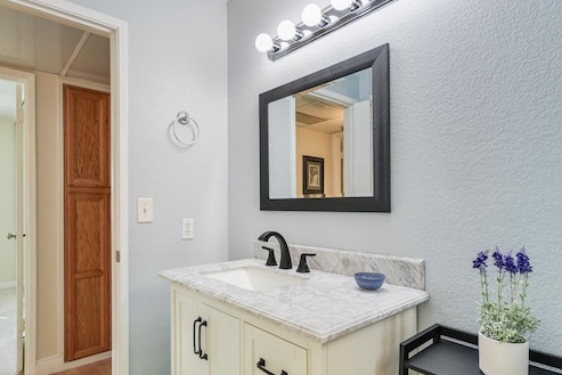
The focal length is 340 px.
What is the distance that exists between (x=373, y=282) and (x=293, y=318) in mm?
399

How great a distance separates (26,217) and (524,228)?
107 inches

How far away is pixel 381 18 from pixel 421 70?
287 mm

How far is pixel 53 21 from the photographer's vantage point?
1.61 meters

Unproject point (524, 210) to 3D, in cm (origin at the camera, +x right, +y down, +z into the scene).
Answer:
(69, 6, 104)

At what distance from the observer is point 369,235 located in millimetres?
1403

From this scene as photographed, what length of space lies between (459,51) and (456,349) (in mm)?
936

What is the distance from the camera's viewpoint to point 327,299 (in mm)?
1129

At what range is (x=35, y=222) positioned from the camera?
2.26 m

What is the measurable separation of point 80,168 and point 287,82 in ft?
5.80

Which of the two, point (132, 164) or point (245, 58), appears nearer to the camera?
point (132, 164)

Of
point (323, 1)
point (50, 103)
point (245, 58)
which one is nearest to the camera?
point (323, 1)

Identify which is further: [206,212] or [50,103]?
[50,103]

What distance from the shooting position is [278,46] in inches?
67.4

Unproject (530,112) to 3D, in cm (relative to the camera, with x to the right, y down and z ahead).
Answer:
(70, -21, 103)

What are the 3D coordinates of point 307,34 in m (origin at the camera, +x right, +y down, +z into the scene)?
(0.11, -0.70, 1.57)

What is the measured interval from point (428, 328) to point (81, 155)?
2.49 metres

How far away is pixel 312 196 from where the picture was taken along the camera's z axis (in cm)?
161

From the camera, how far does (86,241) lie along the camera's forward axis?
98.6 inches

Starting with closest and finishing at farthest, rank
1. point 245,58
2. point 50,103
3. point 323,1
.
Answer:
1. point 323,1
2. point 245,58
3. point 50,103

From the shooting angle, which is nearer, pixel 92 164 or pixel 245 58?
pixel 245 58

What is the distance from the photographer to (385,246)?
1.35 m

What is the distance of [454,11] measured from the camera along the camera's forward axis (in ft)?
3.86
